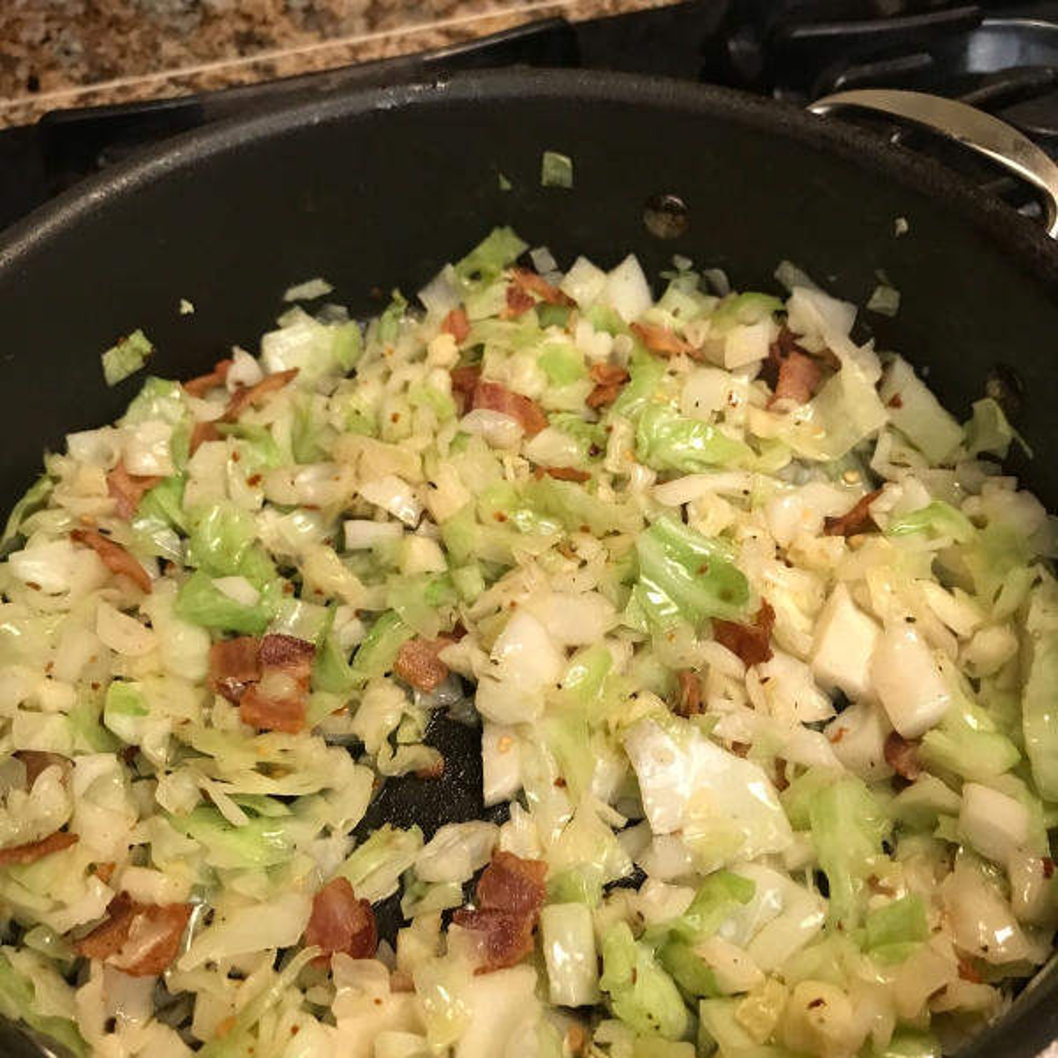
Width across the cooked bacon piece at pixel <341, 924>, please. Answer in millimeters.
16 mm.
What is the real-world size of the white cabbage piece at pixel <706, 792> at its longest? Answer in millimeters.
48 mm.
